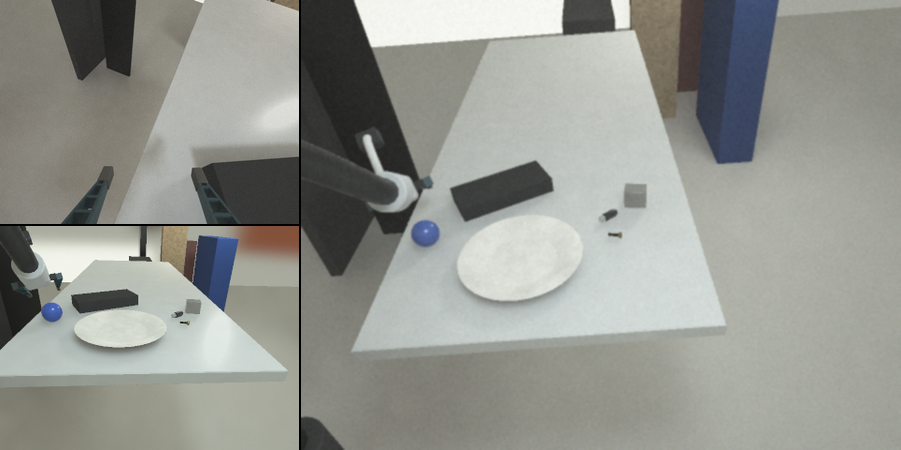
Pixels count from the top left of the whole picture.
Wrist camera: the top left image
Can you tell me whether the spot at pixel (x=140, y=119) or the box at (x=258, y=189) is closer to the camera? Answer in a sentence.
Of the spot at pixel (x=140, y=119) and the box at (x=258, y=189), nearest the camera position is the box at (x=258, y=189).

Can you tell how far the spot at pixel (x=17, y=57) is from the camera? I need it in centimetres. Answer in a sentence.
Along the camera's viewing axis, the spot at pixel (x=17, y=57) is 144.2 cm out.

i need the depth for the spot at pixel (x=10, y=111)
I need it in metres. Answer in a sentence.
Measured from the camera, the spot at pixel (x=10, y=111) is 1.123 m away.

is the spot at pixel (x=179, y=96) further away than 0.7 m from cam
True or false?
false

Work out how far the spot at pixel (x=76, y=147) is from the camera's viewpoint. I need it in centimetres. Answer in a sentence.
The spot at pixel (x=76, y=147) has a depth from the camera of 105.8 cm.

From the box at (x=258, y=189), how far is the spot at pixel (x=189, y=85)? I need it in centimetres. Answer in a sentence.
The spot at pixel (x=189, y=85) lies at a distance from the box at (x=258, y=189) of about 21.1 cm.

